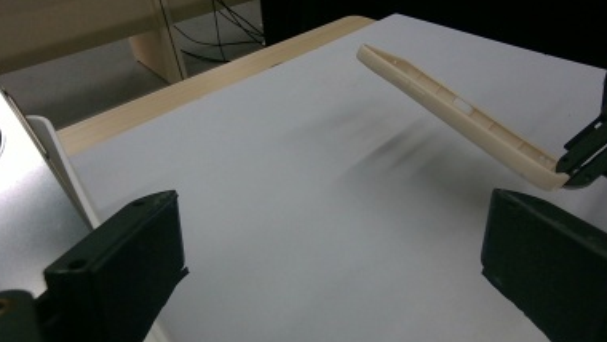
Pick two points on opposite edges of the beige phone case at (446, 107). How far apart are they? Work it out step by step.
Real size ≈ 16.4 cm
Endpoints: (360, 50), (562, 183)
Apparent size = √((562 - 360)² + (183 - 50)²) = 242 px
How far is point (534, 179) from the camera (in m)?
0.198
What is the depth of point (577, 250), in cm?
6.7
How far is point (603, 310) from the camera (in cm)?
6.3
